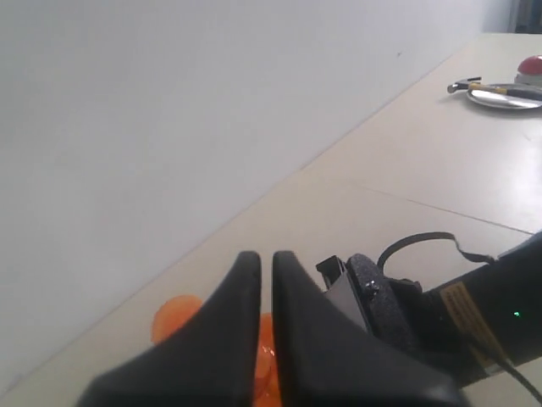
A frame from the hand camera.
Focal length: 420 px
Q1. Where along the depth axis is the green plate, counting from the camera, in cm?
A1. No green plate in view

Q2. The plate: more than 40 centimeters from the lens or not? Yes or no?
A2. Yes

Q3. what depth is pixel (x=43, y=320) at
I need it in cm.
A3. 50.0 centimeters

